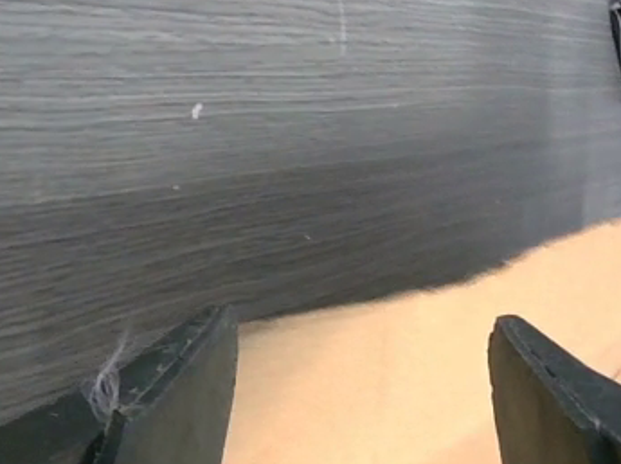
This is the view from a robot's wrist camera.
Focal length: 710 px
### The surface at column 405, row 159 nearer to the lens than the surface at column 9, row 256? True or false?
False.

### Estimate the camera's range to the surface at column 380, row 265. Use a full sentence.
The distance from the camera to the surface at column 380, row 265 is 33.7 centimetres.

### What depth would a depth sensor at the camera report for the surface at column 256, row 243? Use a full sentence.
Judging by eye, the surface at column 256, row 243 is 28.2 centimetres from the camera.

